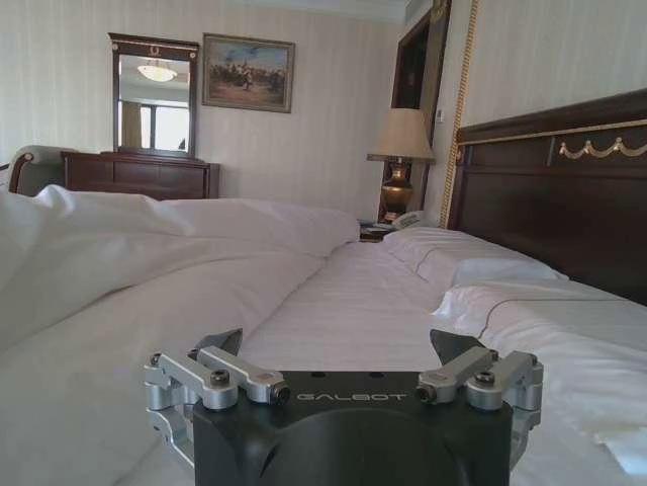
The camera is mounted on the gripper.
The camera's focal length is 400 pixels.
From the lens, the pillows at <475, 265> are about 1.23 metres away.
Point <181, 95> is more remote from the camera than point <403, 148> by 1.11 metres.
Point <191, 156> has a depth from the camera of 3.55 metres.
